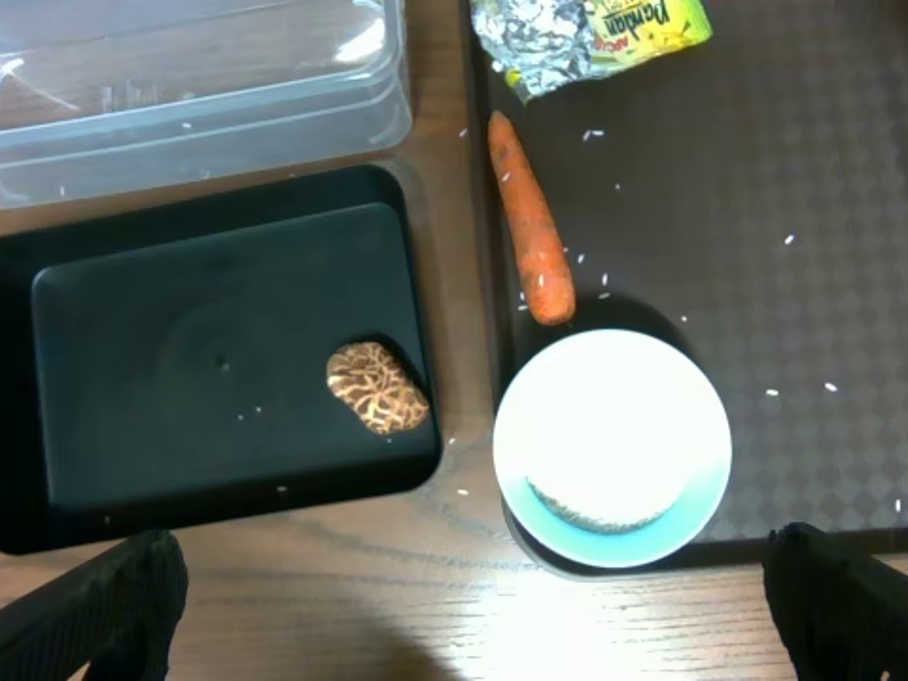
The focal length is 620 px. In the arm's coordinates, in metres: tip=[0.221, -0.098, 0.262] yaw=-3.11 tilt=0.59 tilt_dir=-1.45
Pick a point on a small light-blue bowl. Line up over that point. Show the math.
Small light-blue bowl: at (608, 367)
Going straight down, the gripper lands at: (498, 462)
Offset right in the picture ≈ 0.059 m
Offset up in the picture ≈ 0.050 m
Picture right, in the arm's axes = (cos(yaw), sin(yaw)) = (cos(-3.11), sin(-3.11)) = (-1.000, -0.032)
Picture up, in the arm's axes = (-sin(yaw), cos(yaw)) = (0.032, -1.000)
Move = offset right * picture right + offset up * picture up = 0.059 * (-1.000, -0.032) + 0.050 * (0.032, -1.000) = (-0.057, -0.052) m
Goal = tip + move = (0.221, -0.098) + (-0.057, -0.052) = (0.164, -0.150) m
Length of the move = sqrt((-0.057)^2 + (-0.052)^2) = 0.077 m
Lined up to begin with (within 0.02 m)? 0.077 >= 0.02, so no
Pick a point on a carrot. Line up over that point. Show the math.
Carrot: at (543, 271)
Going straight down, the gripper lands at: (498, 462)
Offset right in the picture ≈ 0.024 m
Offset up in the picture ≈ 0.104 m
Picture right, in the arm's axes = (cos(yaw), sin(yaw)) = (cos(-3.11), sin(-3.11)) = (-1.000, -0.032)
Picture up, in the arm's axes = (-sin(yaw), cos(yaw)) = (0.032, -1.000)
Move = offset right * picture right + offset up * picture up = 0.024 * (-1.000, -0.032) + 0.104 * (0.032, -1.000) = (-0.021, -0.105) m
Goal = tip + move = (0.221, -0.098) + (-0.021, -0.105) = (0.200, -0.203) m
Length of the move = sqrt((-0.021)^2 + (-0.105)^2) = 0.107 m
Lined up to begin with (within 0.02 m)? 0.107 >= 0.02, so no
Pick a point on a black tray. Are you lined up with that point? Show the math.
Black tray: at (161, 318)
Going straight down, the gripper lands at: (498, 462)
Offset right in the picture ≈ -0.214 m
Offset up in the picture ≈ 0.084 m
Picture right, in the arm's axes = (cos(yaw), sin(yaw)) = (cos(-3.11), sin(-3.11)) = (-1.000, -0.032)
Picture up, in the arm's axes = (-sin(yaw), cos(yaw)) = (0.032, -1.000)
Move = offset right * picture right + offset up * picture up = -0.214 * (-1.000, -0.032) + 0.084 * (0.032, -1.000) = (0.217, -0.077) m
Goal = tip + move = (0.221, -0.098) + (0.217, -0.077) = (0.438, -0.175) m
Length of the move = sqrt(0.217^2 + (-0.077)^2) = 0.230 m
Lined up (within 0.02 m)? 0.230 >= 0.02, so no
